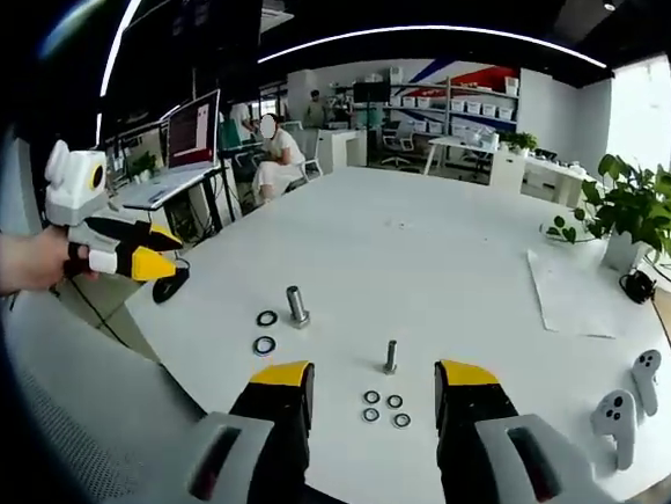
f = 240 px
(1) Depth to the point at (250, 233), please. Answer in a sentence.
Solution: I'd say 65.9cm.
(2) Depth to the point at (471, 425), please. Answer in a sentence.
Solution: I'd say 4.9cm.
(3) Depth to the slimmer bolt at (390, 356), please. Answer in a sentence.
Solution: I'd say 26.3cm.
